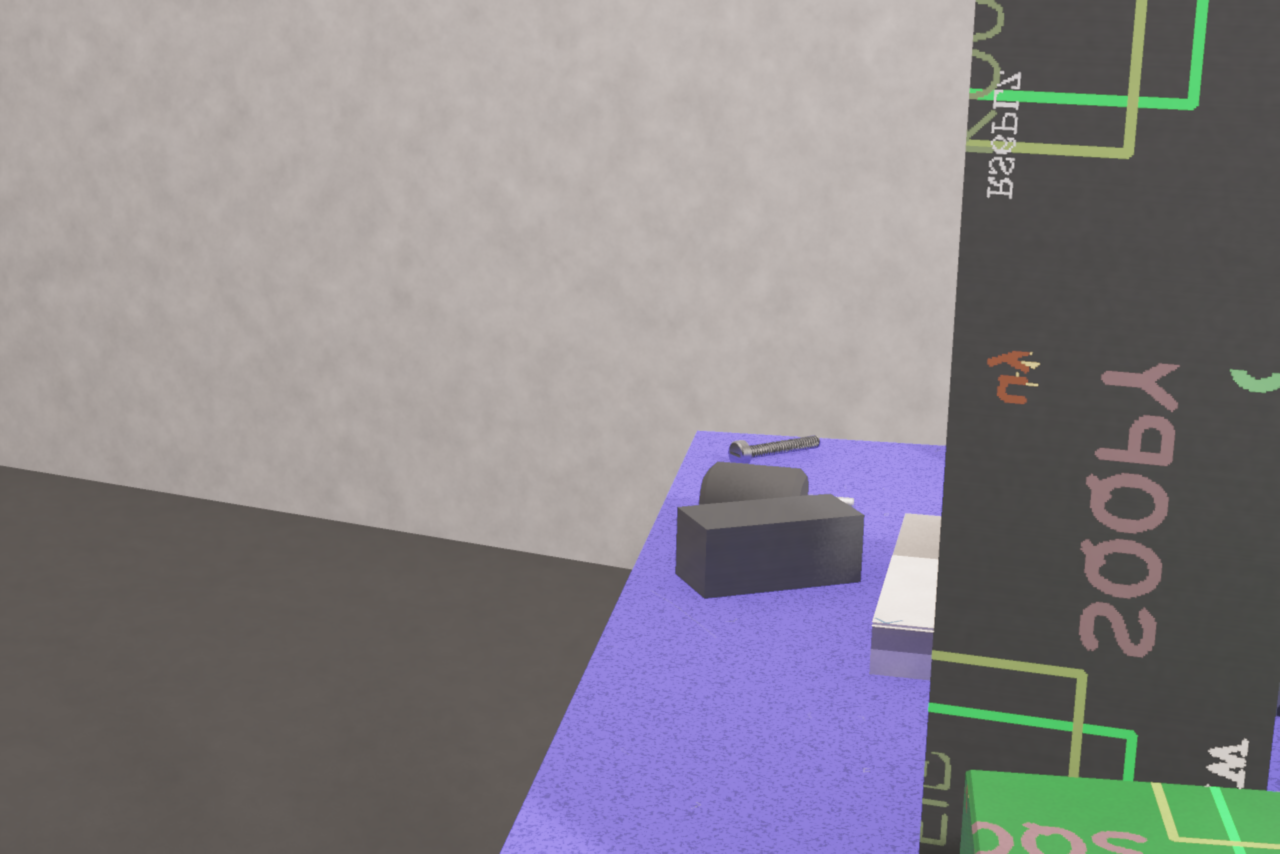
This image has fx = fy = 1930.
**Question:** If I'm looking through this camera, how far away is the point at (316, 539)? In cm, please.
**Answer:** Close to 358.6 cm.

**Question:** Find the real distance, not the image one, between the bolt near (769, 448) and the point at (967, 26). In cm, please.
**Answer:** About 231.3 cm apart.

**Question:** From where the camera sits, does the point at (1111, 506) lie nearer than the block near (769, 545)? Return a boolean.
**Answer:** true

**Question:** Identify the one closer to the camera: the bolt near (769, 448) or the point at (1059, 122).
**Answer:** The point at (1059, 122) is nearer.

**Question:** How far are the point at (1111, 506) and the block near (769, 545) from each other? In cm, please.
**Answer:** Roughly 31.3 cm in a straight line.

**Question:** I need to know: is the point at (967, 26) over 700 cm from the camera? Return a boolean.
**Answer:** false

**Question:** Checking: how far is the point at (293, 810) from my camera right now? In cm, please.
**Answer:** I'd estimate 250.5 cm.

